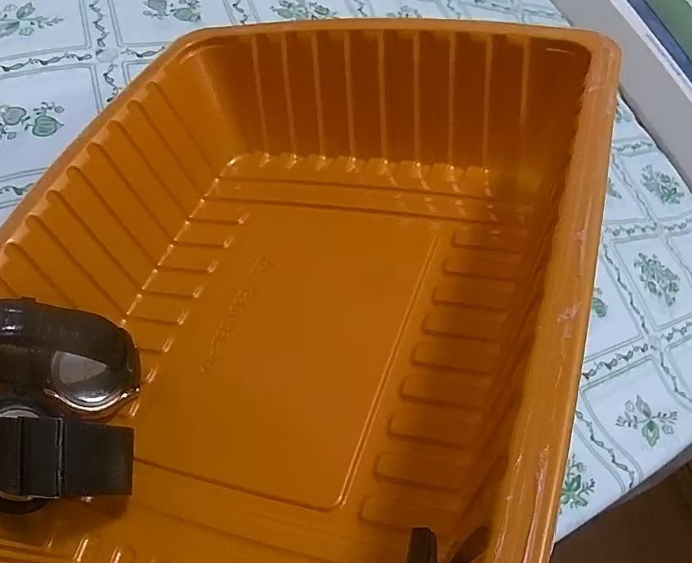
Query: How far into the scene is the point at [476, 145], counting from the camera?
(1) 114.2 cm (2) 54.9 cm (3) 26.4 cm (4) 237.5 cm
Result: 3
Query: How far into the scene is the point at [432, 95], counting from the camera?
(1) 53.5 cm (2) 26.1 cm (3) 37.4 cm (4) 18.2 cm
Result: 2
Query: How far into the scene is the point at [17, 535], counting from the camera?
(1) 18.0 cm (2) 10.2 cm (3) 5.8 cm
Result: 1
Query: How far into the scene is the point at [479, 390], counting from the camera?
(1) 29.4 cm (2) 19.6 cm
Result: 2
